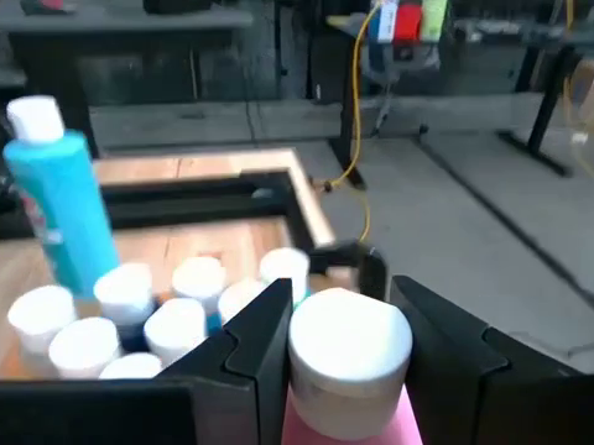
The camera is separated from the pink bottle at pixel (347,370) by seventy-seven millimetres.
The camera is separated from the point at (581,277) by one thousand six hundred fifty-four millimetres.
The camera is separated from the point at (485,237) by one thousand eight hundred ninety-six millimetres.
The camera is separated from the point at (57,84) by seven hundred sixteen millimetres.
The camera is separated from the point at (374,194) by two thousand two hundred forty-four millimetres.
The camera is separated from the point at (71,320) by one hundred ninety-nine millimetres.
The depth at the point at (203,422) is thirty-eight millimetres.
The point at (370,27) appears at a camera distance of one thousand eight hundred forty-seven millimetres.
